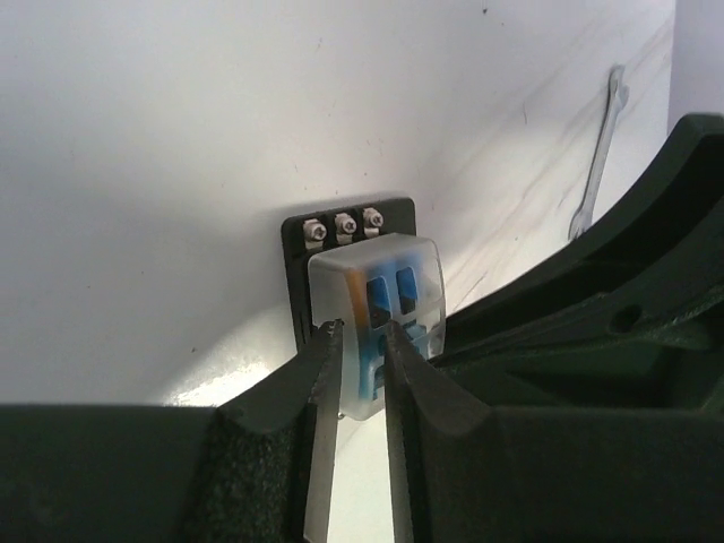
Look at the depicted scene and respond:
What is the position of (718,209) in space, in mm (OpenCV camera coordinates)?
(89, -16, 109)

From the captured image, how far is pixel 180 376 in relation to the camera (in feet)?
0.466

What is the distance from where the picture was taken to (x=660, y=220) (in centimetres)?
13.4

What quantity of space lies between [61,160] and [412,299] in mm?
120

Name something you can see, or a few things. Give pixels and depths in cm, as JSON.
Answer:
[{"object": "silver wrench", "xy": [603, 148], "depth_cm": 36.7}]

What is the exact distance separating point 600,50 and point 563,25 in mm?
71

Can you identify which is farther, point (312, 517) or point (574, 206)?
point (574, 206)

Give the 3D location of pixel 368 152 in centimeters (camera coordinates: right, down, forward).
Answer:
(0.3, -5.1, 18.8)

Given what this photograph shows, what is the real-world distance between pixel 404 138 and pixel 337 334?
0.354ft

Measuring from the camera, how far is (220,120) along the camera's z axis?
0.463 ft

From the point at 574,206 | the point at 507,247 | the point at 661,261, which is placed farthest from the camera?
the point at 574,206

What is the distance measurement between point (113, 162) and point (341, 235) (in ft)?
0.268

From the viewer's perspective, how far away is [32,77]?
0.107 meters

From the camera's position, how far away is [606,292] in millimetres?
152

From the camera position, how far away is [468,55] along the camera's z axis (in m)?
0.229

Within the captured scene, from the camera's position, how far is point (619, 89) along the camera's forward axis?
37.3cm

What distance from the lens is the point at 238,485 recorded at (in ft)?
0.152

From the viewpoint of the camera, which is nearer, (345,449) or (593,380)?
(593,380)
